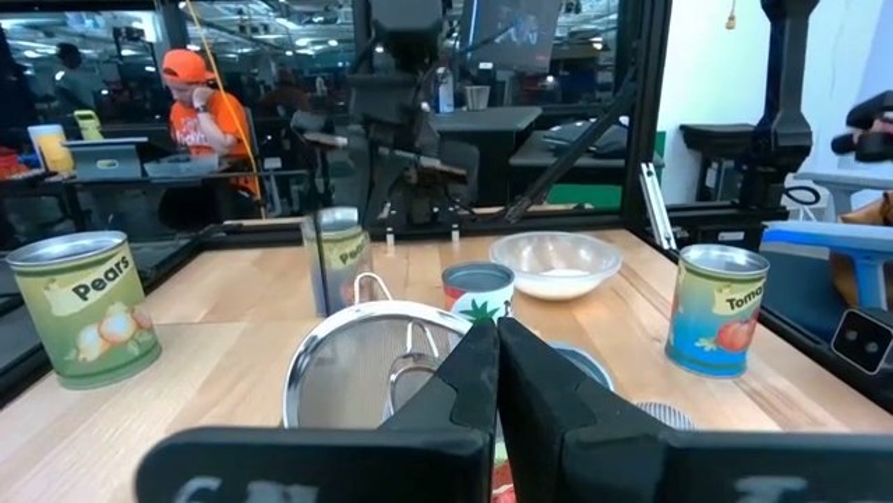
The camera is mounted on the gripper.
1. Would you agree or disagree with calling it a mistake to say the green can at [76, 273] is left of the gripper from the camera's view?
Disagree.
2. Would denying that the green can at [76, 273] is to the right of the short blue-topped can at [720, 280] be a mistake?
No.
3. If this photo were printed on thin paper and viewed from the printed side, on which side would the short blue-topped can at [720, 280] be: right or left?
Right.
